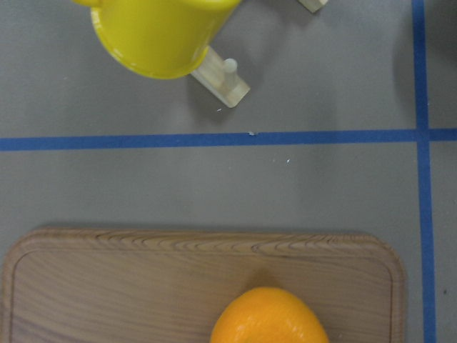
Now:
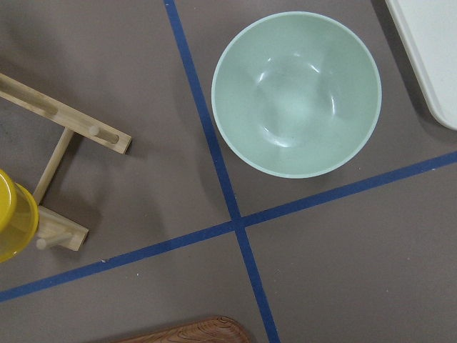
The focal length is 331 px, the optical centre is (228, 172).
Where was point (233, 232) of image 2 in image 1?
[414, 143]
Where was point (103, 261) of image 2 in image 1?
[251, 133]
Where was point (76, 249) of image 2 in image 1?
[234, 104]
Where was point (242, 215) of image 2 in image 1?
[430, 126]
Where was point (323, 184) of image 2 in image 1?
out of view
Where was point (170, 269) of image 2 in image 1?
[328, 166]
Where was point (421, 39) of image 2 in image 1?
out of view
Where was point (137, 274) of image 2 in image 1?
[287, 161]
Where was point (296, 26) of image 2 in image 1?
out of view
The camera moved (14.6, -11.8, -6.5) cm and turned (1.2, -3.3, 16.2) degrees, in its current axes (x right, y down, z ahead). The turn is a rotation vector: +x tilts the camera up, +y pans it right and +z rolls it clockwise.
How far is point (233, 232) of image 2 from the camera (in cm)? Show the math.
Same point in image 1: (414, 143)
Lens distortion: small
With the camera's turn undone = (414, 143) rotated by (-1.2, 3.3, -16.2) degrees = (424, 94)
Shift in x = 424 − 233 = 191 px
Pixels from centre = 424 − 228 = 196 px
Depth = (focal length × move right − pixels from centre × move ahead) / shift = (331 × 14.6 − 196 × (-6.5)) / 191 = (4832.6 − (-1274)) / 191 = 6106.6 / 191 = 32.0 cm
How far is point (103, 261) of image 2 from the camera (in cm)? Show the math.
Same point in image 1: (251, 133)
Lens distortion: small
With the camera's turn undone = (251, 133) rotated by (-1.2, 3.3, -16.2) degrees = (259, 132)
Shift in x = 259 − 103 = 156 px
Pixels from centre = 259 − 228 = 31 px
Depth = (focal length × move right − pixels from centre × move ahead) / shift = (331 × 14.6 − 31 × (-6.5)) / 156 = (4832.6 − (-201.5)) / 156 = 5034.1 / 156 = 32.3 cm
